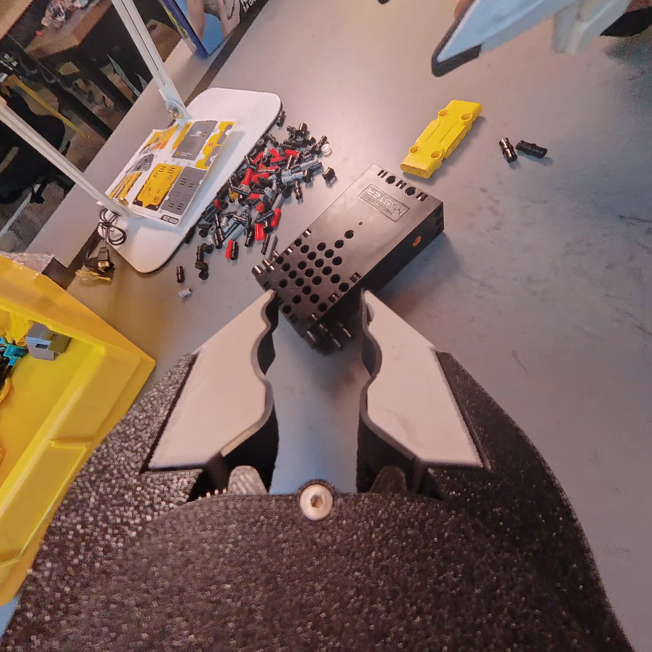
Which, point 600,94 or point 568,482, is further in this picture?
point 600,94

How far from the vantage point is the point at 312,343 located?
15.4 cm

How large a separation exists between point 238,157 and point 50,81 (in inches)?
70.37

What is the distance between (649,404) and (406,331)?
100mm

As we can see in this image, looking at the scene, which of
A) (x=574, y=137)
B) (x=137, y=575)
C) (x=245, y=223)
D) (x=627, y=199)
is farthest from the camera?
(x=245, y=223)

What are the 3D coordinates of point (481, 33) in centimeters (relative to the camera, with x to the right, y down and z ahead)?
(5.2, -9.8, 9.4)

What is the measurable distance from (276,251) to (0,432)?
321 millimetres

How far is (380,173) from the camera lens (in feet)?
0.563

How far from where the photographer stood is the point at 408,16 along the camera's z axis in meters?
0.252

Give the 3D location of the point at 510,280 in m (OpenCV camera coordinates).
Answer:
(0.095, -0.023, 0.146)

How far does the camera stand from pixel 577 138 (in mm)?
157

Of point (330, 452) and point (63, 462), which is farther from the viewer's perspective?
point (63, 462)

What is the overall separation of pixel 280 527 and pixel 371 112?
0.912 feet

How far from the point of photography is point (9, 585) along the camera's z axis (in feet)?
0.613

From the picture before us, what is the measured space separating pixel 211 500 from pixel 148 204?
33.3 cm

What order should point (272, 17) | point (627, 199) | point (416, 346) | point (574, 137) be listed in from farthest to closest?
1. point (272, 17)
2. point (574, 137)
3. point (627, 199)
4. point (416, 346)

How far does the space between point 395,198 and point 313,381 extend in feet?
0.382

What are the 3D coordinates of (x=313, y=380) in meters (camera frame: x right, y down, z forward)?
(-0.008, 0.033, 0.169)

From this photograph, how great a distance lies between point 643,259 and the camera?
0.417 ft

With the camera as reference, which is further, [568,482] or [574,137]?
[574,137]

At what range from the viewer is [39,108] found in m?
1.594

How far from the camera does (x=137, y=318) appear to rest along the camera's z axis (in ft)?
0.834

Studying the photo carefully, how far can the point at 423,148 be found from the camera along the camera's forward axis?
0.187 metres
